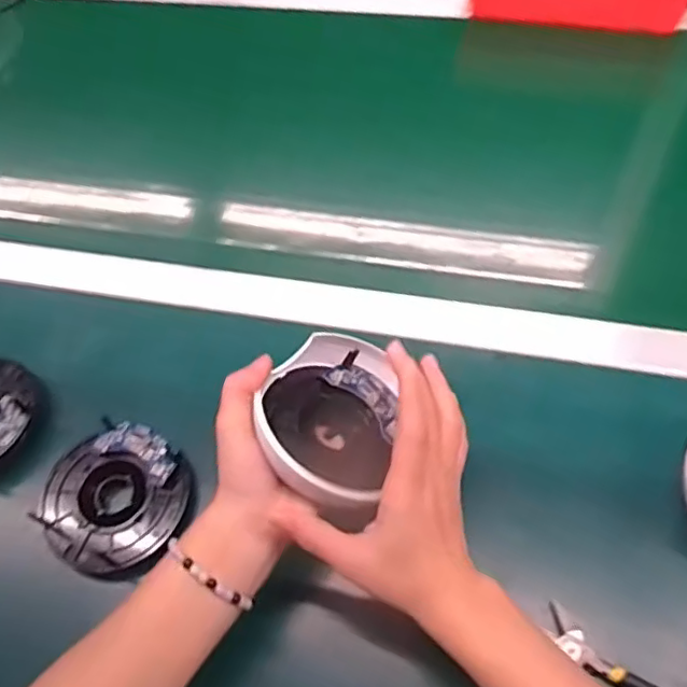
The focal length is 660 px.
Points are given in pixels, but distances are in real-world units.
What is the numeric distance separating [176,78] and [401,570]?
0.706 m

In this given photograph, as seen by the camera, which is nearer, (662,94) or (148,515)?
(148,515)

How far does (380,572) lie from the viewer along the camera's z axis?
35.4 cm

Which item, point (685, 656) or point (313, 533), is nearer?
point (313, 533)

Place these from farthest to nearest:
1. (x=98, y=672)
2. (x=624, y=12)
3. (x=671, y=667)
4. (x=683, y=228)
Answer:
(x=683, y=228), (x=624, y=12), (x=671, y=667), (x=98, y=672)

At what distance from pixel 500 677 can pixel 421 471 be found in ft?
0.363

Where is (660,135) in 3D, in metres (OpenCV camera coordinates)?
(0.425, -0.279, 0.882)

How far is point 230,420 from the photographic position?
37.6 cm

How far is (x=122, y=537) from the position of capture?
0.444m

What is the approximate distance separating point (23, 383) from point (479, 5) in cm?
62.3

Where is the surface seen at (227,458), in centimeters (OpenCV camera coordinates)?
(-6.6, 6.5, 37.5)

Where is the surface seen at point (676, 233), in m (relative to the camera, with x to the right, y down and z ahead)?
(0.574, -0.190, 1.134)

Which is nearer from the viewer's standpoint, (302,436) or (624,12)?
(302,436)

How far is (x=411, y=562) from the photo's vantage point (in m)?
0.353

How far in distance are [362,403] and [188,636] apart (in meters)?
0.173

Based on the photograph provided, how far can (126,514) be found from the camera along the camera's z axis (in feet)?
1.498

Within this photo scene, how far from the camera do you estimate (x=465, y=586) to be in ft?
1.177

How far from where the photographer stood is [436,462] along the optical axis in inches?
14.19

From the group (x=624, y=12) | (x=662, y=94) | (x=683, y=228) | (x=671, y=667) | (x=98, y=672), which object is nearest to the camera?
(x=98, y=672)

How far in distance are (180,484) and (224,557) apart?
0.351 feet

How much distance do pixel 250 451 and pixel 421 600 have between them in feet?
0.405

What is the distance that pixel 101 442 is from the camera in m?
0.474

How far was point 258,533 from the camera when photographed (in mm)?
371
